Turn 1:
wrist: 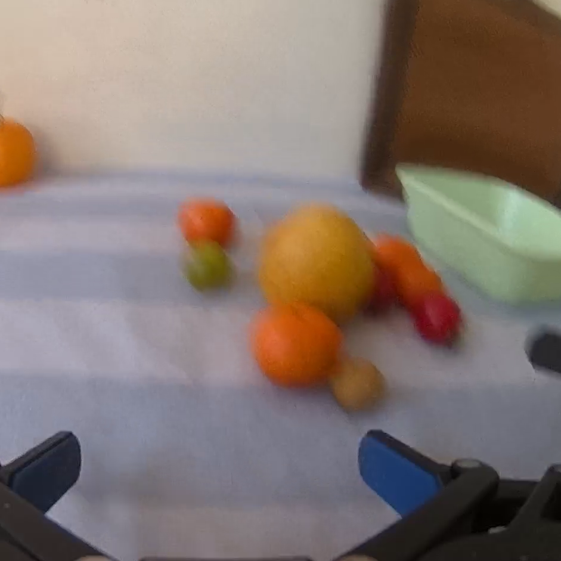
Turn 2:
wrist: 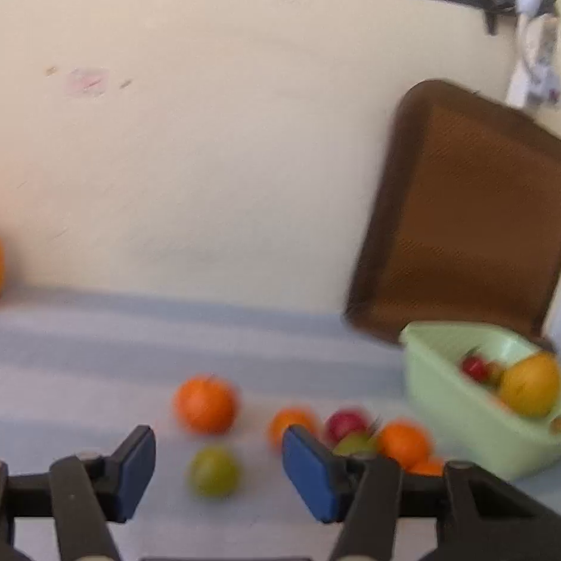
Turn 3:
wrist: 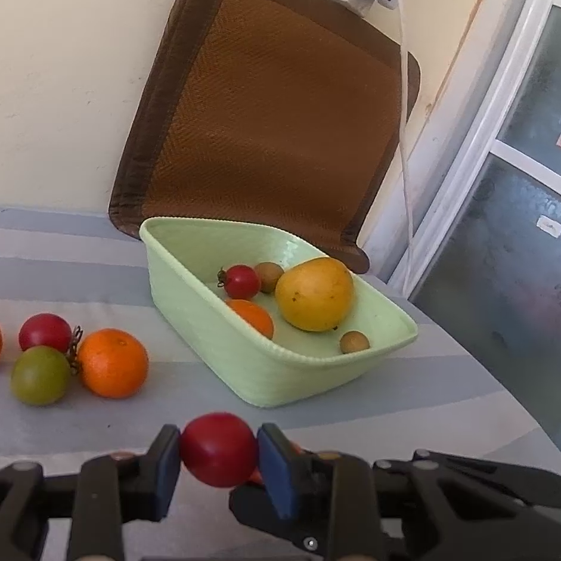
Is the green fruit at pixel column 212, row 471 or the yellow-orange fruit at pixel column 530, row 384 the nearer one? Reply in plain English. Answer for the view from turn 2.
Of the green fruit at pixel column 212, row 471 and the yellow-orange fruit at pixel column 530, row 384, the shallower in depth is the green fruit.

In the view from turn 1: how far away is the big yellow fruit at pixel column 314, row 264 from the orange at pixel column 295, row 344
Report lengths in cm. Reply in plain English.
The direct distance between the orange at pixel column 295, row 344 and the big yellow fruit at pixel column 314, row 264 works out to 4.8 centimetres.

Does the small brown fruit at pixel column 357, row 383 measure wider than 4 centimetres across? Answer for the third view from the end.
no

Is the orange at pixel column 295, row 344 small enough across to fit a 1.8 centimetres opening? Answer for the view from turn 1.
no

